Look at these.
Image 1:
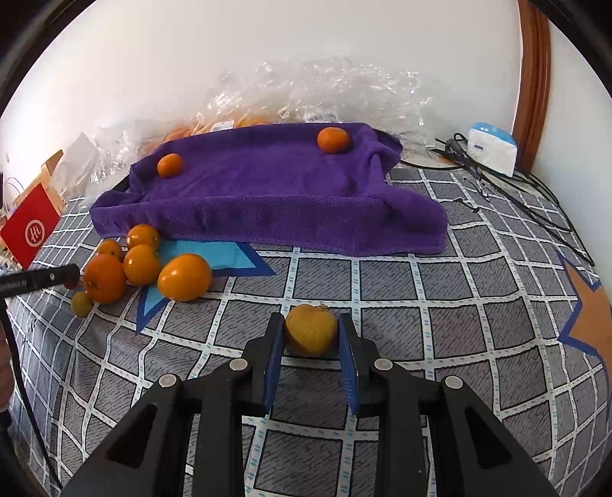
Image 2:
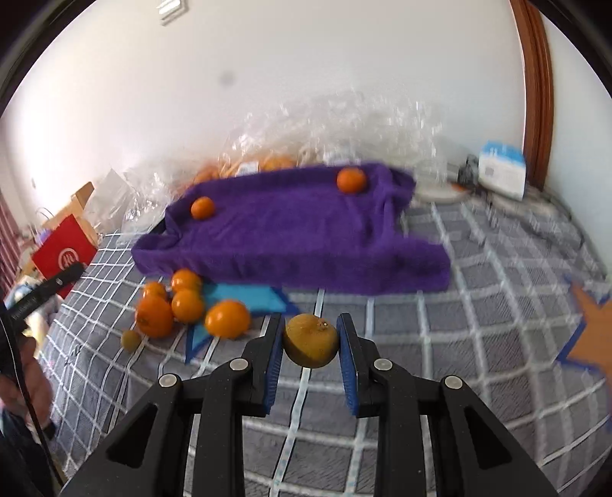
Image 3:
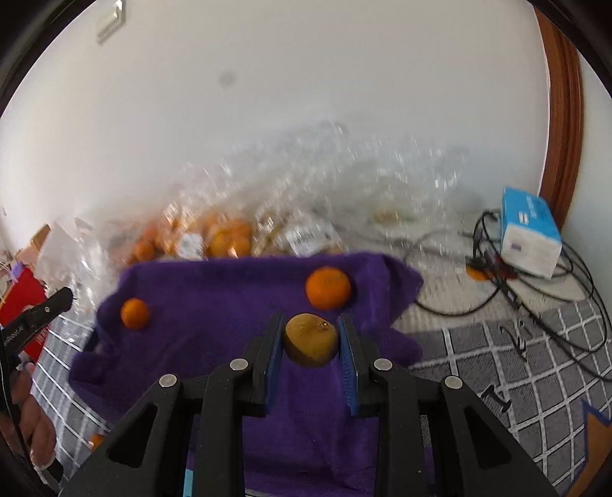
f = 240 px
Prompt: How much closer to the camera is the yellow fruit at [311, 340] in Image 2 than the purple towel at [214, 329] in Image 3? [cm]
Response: 12.6 cm

